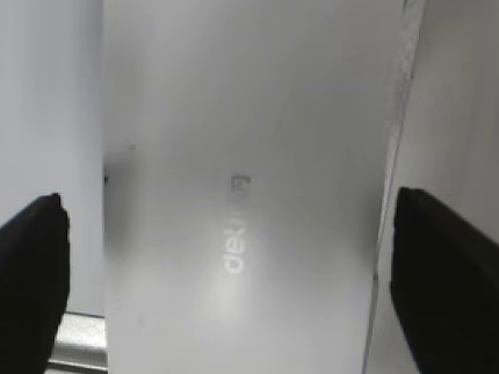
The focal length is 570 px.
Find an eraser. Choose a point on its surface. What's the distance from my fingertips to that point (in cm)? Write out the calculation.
Where the fingertips would meet: pixel (228, 229), depth ≈ 12.1 cm
Eraser: pixel (250, 167), depth ≈ 12.0 cm
Ahead = object depth - fingertip depth = 12.0 - 12.1 = -0.1 cm
Right of the fingertips ≈ 0.5 cm
Down from the fingertips ≈ -1.3 cm
Total distance = √(ahead² + right² + down²) = √((-0.1)² + 0.5² + (-1.3)²) = 1.4 cm
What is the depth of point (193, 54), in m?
0.12
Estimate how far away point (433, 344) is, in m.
0.10
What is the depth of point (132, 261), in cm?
12.8
